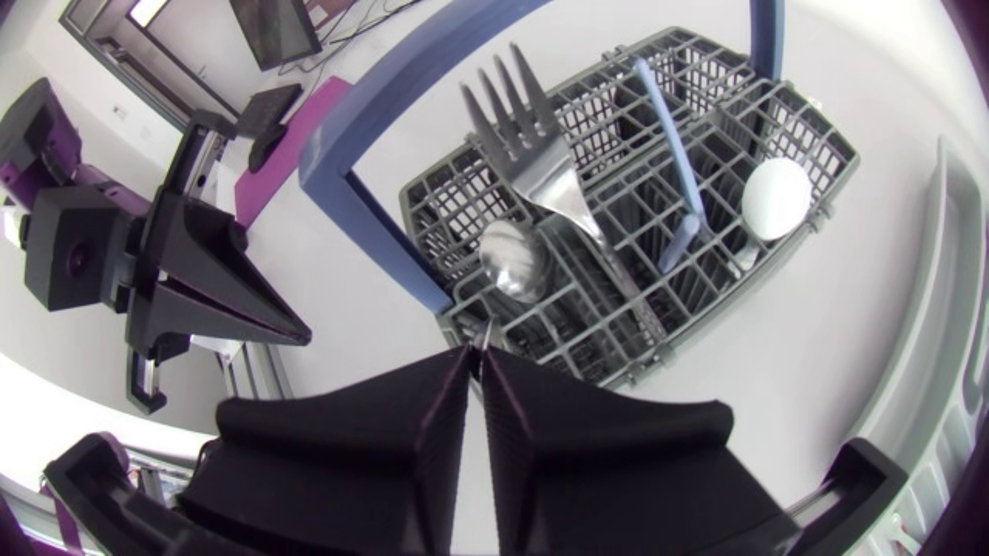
**Question:** How much length does the spoon at column 513, row 261 have? In metres, please.
**Answer:** 0.033

**Question:** Not the length, the width: how wide is the spoon at column 513, row 261? In metres, please.
**Answer:** 0.023

